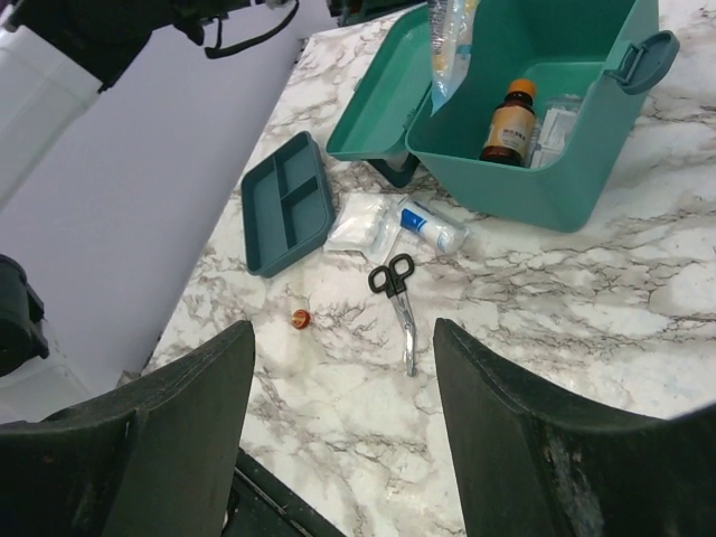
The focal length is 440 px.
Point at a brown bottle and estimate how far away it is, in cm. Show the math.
Position in the image: (510, 118)
Opposite edges: (492, 115), (533, 129)
Size in the image = sqrt((533 - 492)^2 + (129 - 115)^2) = 43 px
Actual size ≈ 4.4 cm
Distance from the camera = focal length * actual size / size in the image = 440 * 4.4 / 43 = 45.0 cm
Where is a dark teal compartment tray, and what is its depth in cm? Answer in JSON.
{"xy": [288, 205], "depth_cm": 68.6}
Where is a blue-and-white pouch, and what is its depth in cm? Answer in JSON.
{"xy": [453, 33], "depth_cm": 31.4}
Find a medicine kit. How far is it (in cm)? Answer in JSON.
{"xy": [537, 189], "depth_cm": 35.9}
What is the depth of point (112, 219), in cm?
72.0
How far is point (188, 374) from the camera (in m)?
0.097
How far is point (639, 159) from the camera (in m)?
0.417
